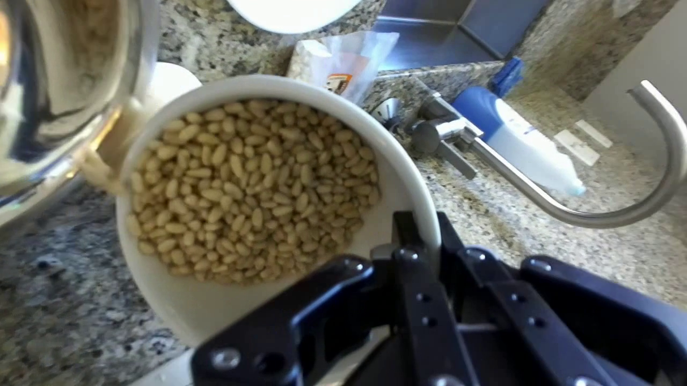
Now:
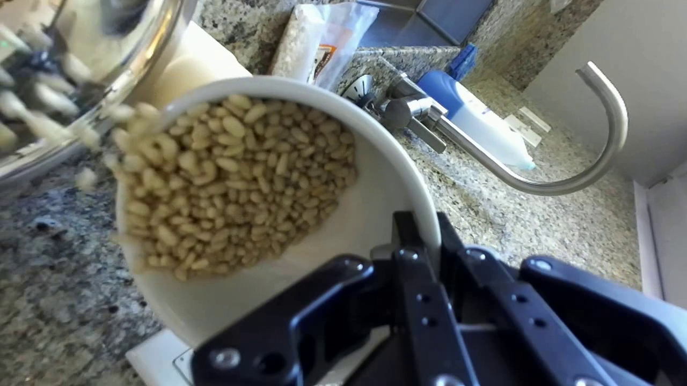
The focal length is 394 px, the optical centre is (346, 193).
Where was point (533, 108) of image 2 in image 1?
[593, 121]
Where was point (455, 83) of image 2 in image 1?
[496, 101]
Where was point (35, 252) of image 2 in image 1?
[32, 292]
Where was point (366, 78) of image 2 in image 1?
[391, 102]
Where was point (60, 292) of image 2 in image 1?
[48, 335]
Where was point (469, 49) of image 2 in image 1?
[514, 63]
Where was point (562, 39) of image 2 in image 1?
[628, 45]
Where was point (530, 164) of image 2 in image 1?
[579, 188]
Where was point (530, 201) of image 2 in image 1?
[577, 229]
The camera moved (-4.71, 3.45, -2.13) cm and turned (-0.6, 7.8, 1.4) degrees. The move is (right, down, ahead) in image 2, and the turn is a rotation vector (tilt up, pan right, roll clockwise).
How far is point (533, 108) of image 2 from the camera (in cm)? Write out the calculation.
In image 1: (593, 121)
Lens distortion: small
Without the rotation = (593, 121) rotated by (0.6, -7.8, -1.4) degrees = (522, 117)
Disparity in x = 522 - 533 = -11 px
Pixels from centre = 522 - 346 = 176 px
Depth = (focal length * move right - pixels from centre * move ahead) / disparity = (394 * (-4.71) - 176 * (-2.13)) / (-11) = (-1855.74 - (-374.88)) / (-11) = -1480.86 / (-11) = 134.6 cm
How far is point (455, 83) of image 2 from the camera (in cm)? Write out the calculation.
In image 1: (496, 101)
Lens distortion: small
Without the rotation = (496, 101) rotated by (0.6, -7.8, -1.4) degrees = (435, 98)
Disparity in x = 435 - 455 = -20 px
Pixels from centre = 435 - 346 = 89 px
Depth = (focal length * move right - pixels from centre * move ahead) / disparity = (394 * (-4.71) - 89 * (-2.13)) / (-20) = (-1855.74 - (-189.57)) / (-20) = -1666.17 / (-20) = 83.3 cm
